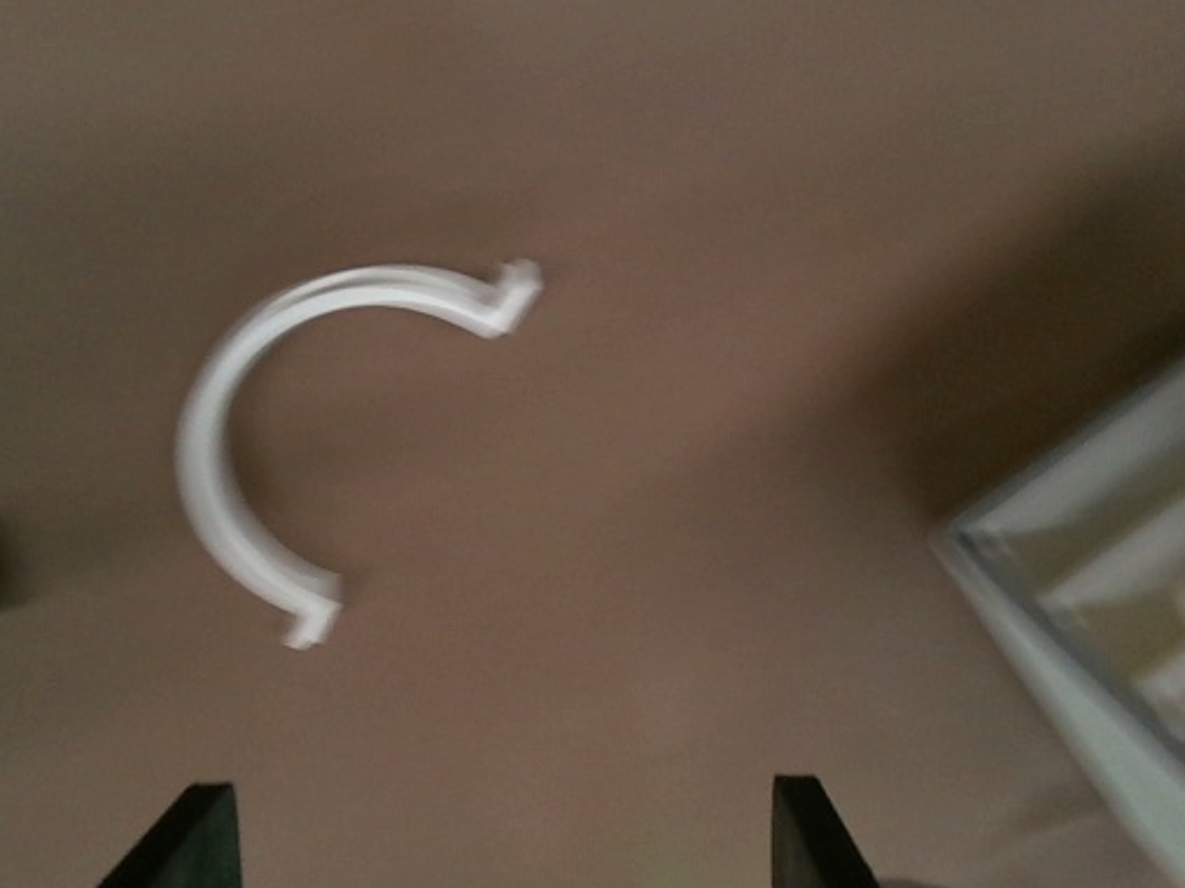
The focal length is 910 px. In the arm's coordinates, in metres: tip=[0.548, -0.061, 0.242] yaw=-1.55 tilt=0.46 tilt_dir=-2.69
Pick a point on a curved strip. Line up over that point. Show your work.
Curved strip: at (208, 448)
Spot straight below the gripper: (417, 326)
Error right in the picture ~ -0.090 m
Error up in the picture ~ -0.039 m
Picture right, in the arm's axes = (cos(yaw), sin(yaw)) = (cos(-1.55), sin(-1.55)) = (0.021, -1.000)
Picture up, in the arm's axes = (-sin(yaw), cos(yaw)) = (1.000, 0.021)
Move = error right * picture right + error up * picture up = -0.090 * (0.021, -1.000) + (-0.039) * (1.000, 0.021) = (-0.041, 0.089) m
Goal = tip + move = (0.548, -0.061) + (-0.041, 0.089) = (0.507, 0.028) m
Length of the move = sqrt((-0.041)**2 + 0.089**2) = 0.098 m
Already lined up (within 0.02 m)? 0.098 >= 0.02, so no
